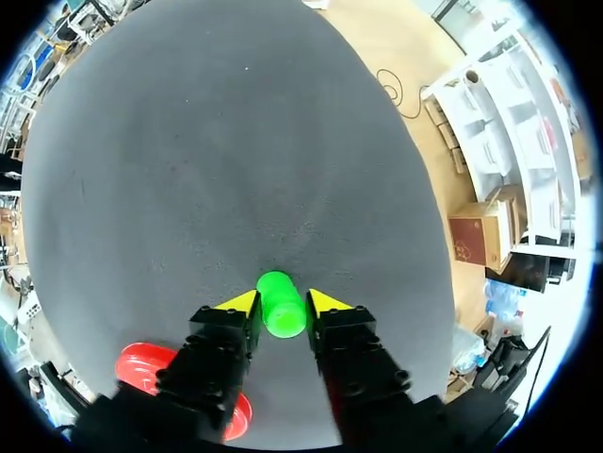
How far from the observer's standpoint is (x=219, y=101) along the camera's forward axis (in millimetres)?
141

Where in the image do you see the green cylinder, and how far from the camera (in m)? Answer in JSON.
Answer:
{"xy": [282, 304], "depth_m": 0.094}

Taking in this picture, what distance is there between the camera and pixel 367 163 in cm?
14.9

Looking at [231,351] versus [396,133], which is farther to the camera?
[396,133]

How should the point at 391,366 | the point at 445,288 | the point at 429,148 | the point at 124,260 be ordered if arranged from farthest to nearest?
the point at 429,148 > the point at 445,288 > the point at 124,260 > the point at 391,366

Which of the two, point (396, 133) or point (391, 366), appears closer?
point (391, 366)

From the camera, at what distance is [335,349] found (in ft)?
0.213

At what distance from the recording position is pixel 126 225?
135 mm

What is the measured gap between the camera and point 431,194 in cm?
15.3

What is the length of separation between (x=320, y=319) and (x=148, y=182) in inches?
6.50

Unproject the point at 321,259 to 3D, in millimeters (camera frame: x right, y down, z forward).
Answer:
(24, 29, 148)

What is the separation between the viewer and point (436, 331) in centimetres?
15.8

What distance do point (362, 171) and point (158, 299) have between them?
20.6 cm

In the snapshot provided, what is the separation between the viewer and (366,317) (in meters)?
0.079

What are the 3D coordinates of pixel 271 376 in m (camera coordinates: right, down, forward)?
(-0.018, 0.148, 0.146)

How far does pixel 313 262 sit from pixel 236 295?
0.065 m

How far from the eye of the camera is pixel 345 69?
0.147 meters

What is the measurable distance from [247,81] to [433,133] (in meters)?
1.355
